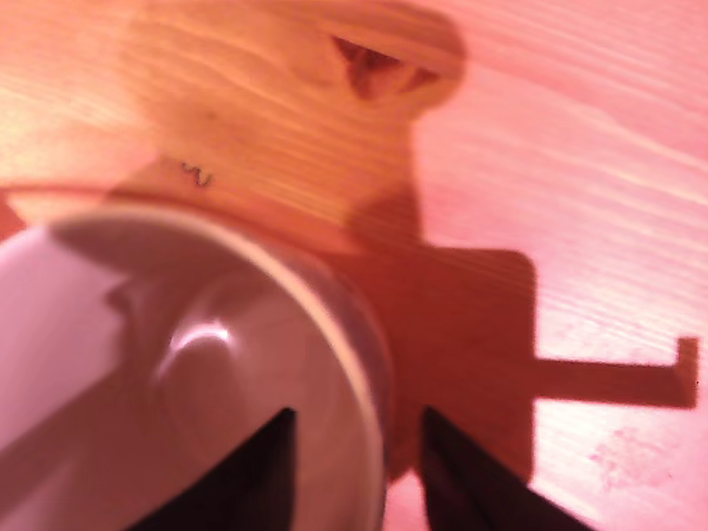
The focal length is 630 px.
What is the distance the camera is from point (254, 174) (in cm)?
17.9

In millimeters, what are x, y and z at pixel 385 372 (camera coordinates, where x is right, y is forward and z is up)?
(8, 167, -29)

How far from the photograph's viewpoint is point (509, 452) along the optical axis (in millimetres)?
170

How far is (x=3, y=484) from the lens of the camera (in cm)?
11.9

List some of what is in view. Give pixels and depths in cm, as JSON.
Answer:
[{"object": "cup", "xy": [208, 340], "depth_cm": 17.6}]

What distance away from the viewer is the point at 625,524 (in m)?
0.17

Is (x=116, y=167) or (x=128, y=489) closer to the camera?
(x=128, y=489)

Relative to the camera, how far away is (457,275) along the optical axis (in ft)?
0.56

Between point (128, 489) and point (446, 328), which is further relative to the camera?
point (446, 328)

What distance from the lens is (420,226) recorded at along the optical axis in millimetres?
172

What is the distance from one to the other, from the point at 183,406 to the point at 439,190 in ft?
0.31

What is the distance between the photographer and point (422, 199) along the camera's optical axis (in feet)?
0.56

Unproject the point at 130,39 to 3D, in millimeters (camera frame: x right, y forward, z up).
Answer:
(-64, 184, 64)

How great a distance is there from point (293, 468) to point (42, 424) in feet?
0.18

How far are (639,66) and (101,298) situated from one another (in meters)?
0.14

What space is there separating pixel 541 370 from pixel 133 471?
107 millimetres

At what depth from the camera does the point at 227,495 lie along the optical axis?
0.09 metres

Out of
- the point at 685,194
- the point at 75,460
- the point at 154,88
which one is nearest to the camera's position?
the point at 75,460
